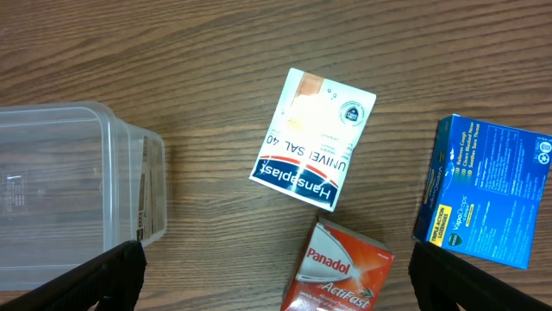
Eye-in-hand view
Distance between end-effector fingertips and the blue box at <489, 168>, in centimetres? 22.5 centimeters.
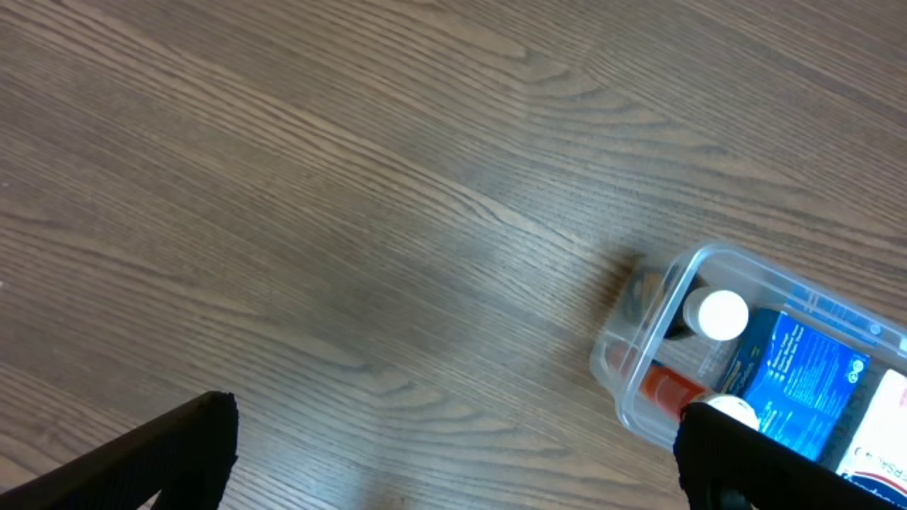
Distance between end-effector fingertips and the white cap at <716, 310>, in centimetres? 22.5 centimeters.
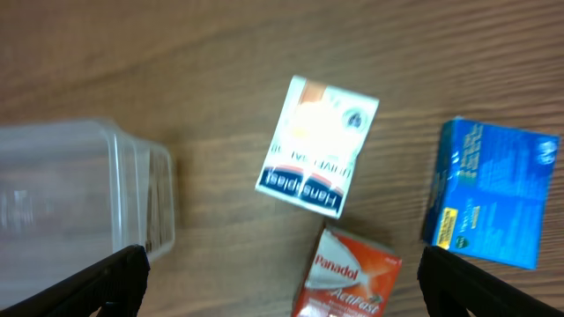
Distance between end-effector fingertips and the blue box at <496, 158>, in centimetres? 23.2 centimeters.
